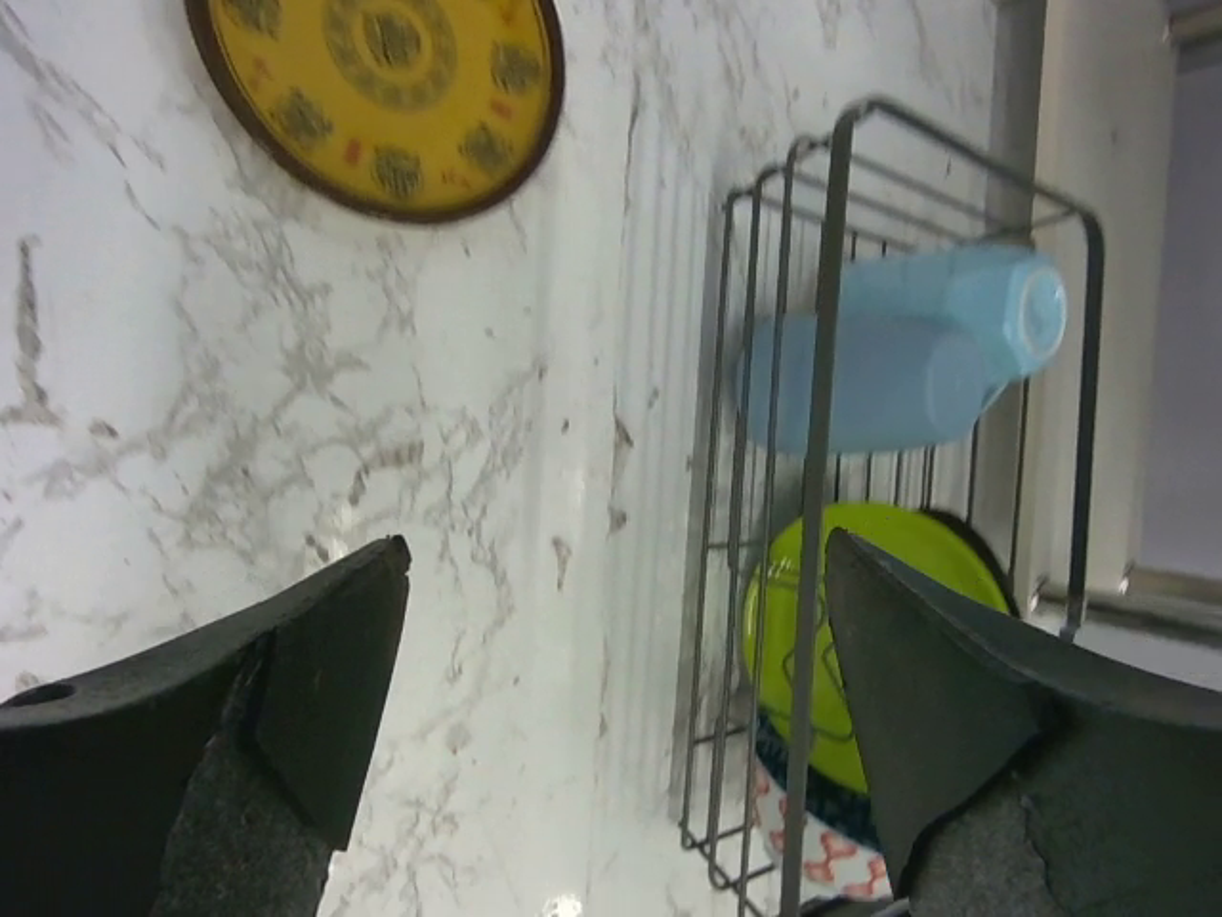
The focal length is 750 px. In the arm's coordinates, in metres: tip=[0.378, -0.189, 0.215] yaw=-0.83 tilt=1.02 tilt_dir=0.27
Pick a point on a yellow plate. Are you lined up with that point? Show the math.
Yellow plate: pixel (413, 109)
Spot straight below the gripper: (332, 501)
Offset right in the image ≈ 0.031 m
Offset up in the image ≈ 0.164 m
Image right, in the arm's axes = (cos(yaw), sin(yaw)) = (cos(-0.83), sin(-0.83)) = (0.675, -0.738)
Image up, in the arm's axes = (-sin(yaw), cos(yaw)) = (0.738, 0.675)
Move = offset right × image right + offset up × image up = 0.031 × (0.675, -0.738) + 0.164 × (0.738, 0.675) = (0.142, 0.088) m
Target = tip + move = (0.378, -0.189) + (0.142, 0.088) = (0.520, -0.101) m
Distance to move = √(0.142² + 0.088²) = 0.167 m
Lined up (within 0.02 m)? 0.167 ≥ 0.02, so no
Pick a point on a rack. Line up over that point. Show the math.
Rack: pixel (875, 195)
Spot straight below the gripper: (332, 501)
Offset right in the image ≈ 0.353 m
Offset up in the image ≈ 0.191 m
Image right, in the arm's axes = (cos(yaw), sin(yaw)) = (cos(-0.83), sin(-0.83)) = (0.675, -0.738)
Image up, in the arm's axes = (-sin(yaw), cos(yaw)) = (0.738, 0.675)
Move = offset right × image right + offset up × image up = 0.353 × (0.675, -0.738) + 0.191 × (0.738, 0.675) = (0.379, -0.132) m
Target = tip + move = (0.378, -0.189) + (0.379, -0.132) = (0.757, -0.321) m
Distance to move = √(0.379² + (-0.132)²) = 0.401 m
Lined up already (within 0.02 m)? 0.401 ≥ 0.02, so no
